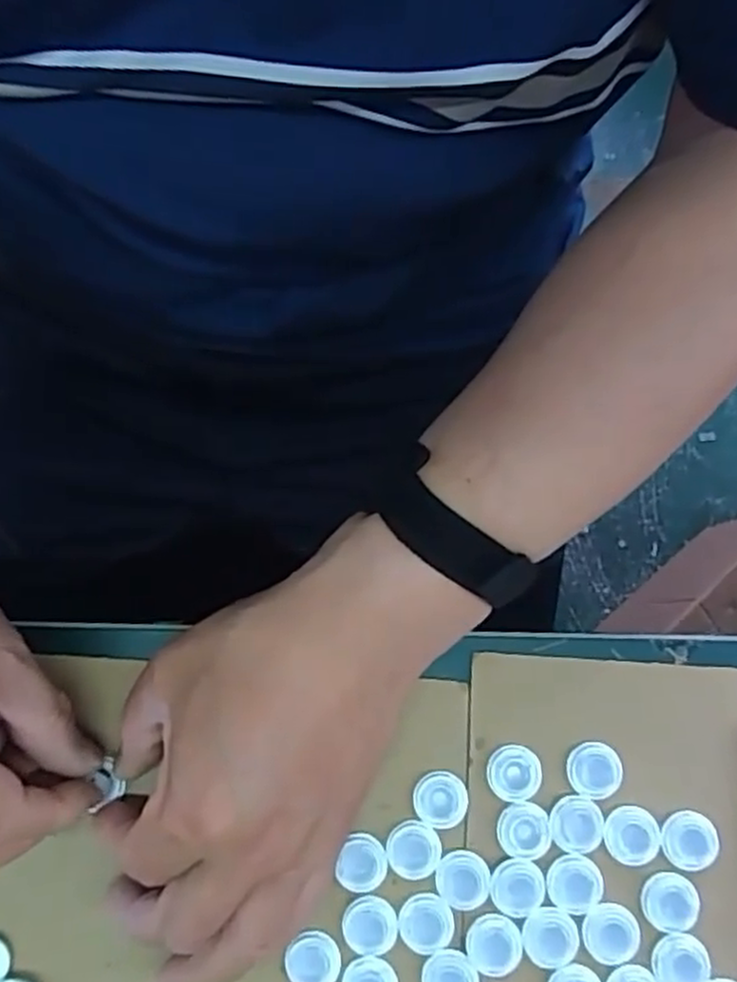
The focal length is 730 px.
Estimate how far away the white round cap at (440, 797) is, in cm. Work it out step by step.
Edge pixels: (440, 771), (440, 830)
Real size ~ 2.5 cm
Apparent size = 830 - 771 = 59 px
Distance from the camera = focal length * real size / apparent size = 730 * 2.5 / 59 = 30.9 cm
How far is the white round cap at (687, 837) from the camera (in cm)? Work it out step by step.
Edge pixels: (689, 810), (689, 872)
Real size ~ 2.6 cm
Apparent size = 872 - 810 = 62 px
Distance from the camera = focal length * real size / apparent size = 730 * 2.6 / 62 = 30.6 cm
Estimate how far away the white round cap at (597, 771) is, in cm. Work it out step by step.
Edge pixels: (594, 741), (594, 800)
Real size ~ 2.5 cm
Apparent size = 800 - 741 = 59 px
Distance from the camera = focal length * real size / apparent size = 730 * 2.5 / 59 = 30.9 cm
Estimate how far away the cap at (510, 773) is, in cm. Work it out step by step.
Edge pixels: (514, 745), (514, 802)
Real size ~ 2.5 cm
Apparent size = 802 - 745 = 57 px
Distance from the camera = focal length * real size / apparent size = 730 * 2.5 / 57 = 32.0 cm
